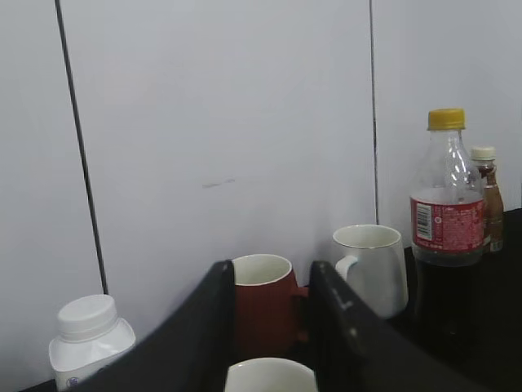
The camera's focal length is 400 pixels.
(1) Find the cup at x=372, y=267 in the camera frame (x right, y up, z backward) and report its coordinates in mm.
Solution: (123, -94, -445)
